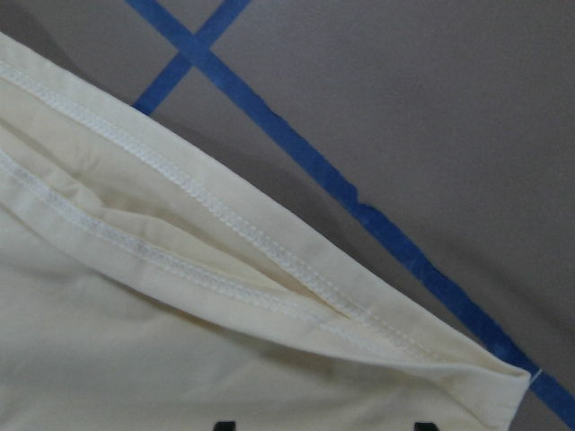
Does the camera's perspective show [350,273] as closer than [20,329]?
Yes

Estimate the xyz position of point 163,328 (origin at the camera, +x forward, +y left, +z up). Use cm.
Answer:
(18.3, 5.5, -5.0)

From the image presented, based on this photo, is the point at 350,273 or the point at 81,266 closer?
the point at 350,273

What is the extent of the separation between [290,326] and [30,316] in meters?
0.126

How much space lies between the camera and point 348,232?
175mm

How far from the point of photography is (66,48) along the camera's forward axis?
20.1 centimetres

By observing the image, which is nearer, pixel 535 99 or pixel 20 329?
pixel 535 99

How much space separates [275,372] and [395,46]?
14.5cm

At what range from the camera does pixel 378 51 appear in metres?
0.175

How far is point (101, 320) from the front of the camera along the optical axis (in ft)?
0.621

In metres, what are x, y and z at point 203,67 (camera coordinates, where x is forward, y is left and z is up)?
(0.188, 0.039, 0.066)

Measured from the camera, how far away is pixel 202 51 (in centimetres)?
18.9

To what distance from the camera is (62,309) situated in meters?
0.193

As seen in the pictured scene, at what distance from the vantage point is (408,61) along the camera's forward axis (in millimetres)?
173

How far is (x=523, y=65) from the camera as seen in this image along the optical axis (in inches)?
6.51

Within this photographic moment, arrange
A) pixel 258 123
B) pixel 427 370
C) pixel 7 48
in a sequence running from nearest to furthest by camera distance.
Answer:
1. pixel 427 370
2. pixel 258 123
3. pixel 7 48

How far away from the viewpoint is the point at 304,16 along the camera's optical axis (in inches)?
7.11

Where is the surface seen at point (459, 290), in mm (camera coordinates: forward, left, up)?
(167, -69, -31)

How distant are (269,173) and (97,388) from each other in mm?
124

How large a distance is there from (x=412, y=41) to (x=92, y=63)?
14.7cm

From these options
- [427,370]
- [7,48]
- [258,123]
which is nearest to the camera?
[427,370]

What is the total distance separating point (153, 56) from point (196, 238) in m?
0.088

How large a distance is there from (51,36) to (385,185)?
176 mm
